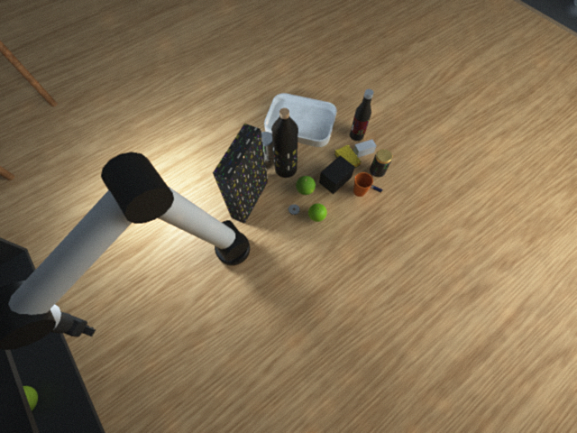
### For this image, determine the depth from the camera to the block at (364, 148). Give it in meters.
1.224 metres.

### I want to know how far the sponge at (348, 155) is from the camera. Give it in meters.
1.230 metres.

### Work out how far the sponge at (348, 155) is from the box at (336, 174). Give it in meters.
0.141 metres.

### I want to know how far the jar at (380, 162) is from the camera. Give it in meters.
1.134 metres.

